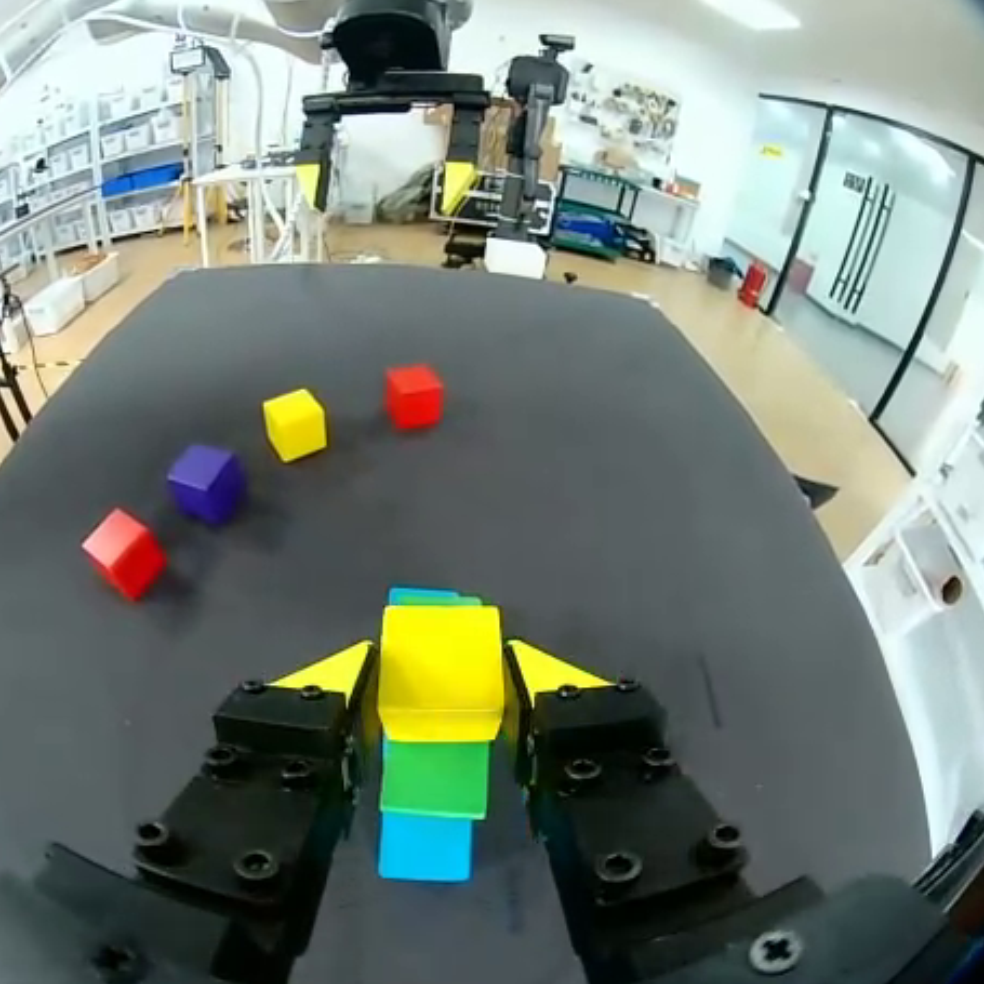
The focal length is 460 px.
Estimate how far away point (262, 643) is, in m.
0.190
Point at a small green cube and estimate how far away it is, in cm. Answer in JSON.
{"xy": [440, 779], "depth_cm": 11.0}
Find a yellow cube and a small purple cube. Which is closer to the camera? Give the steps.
Yellow cube: pixel (297, 422), depth ≈ 26.2 cm
Small purple cube: pixel (206, 476), depth ≈ 21.7 cm
Compare the depths: 21.7 < 26.2
Closer: small purple cube
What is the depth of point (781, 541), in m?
0.276
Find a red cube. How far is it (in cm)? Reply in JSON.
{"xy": [124, 550], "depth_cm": 17.7}
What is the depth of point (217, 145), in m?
2.834
